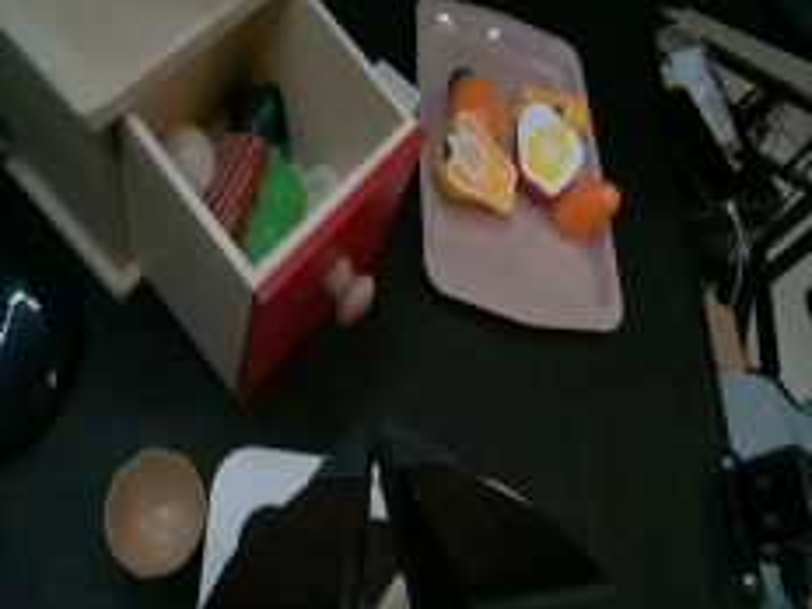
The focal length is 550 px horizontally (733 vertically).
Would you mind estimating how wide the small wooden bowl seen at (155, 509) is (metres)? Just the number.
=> 0.041
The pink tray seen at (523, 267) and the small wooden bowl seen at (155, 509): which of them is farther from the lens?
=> pink tray
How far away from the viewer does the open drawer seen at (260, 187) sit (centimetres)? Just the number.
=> 29.8
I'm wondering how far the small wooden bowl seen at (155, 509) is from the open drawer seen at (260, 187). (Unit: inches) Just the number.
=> 5.4
